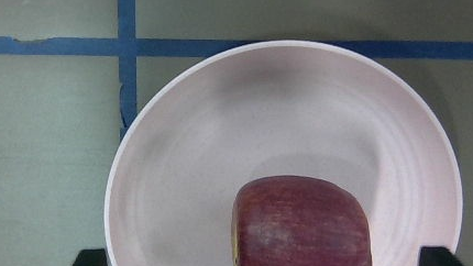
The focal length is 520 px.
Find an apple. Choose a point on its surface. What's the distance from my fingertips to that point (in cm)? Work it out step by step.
Where the fingertips would meet: pixel (261, 261), depth: about 15.9 cm
Apple: pixel (301, 256), depth: about 22.9 cm
Forward = object depth - fingertip depth = 22.9 - 15.9 = 7.0 cm
Right of the fingertips: about 2.3 cm
Down from the fingertips: about 1.5 cm
Straight-line distance = sqrt(forward^2 + right^2 + down^2) = sqrt(7.0^2 + 2.3^2 + 1.5^2) = 7.5 cm
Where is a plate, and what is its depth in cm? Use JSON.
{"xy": [271, 108], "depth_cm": 29.3}
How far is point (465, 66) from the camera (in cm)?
29.3
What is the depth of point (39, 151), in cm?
30.1
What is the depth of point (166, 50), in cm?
28.8
